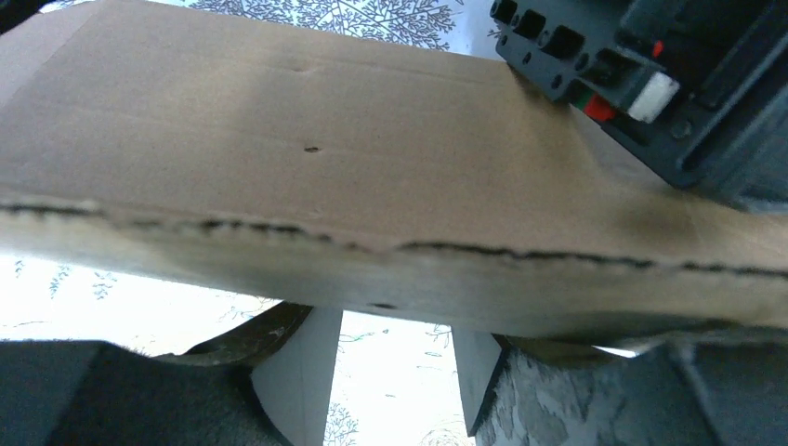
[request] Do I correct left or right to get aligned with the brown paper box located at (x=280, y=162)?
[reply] left
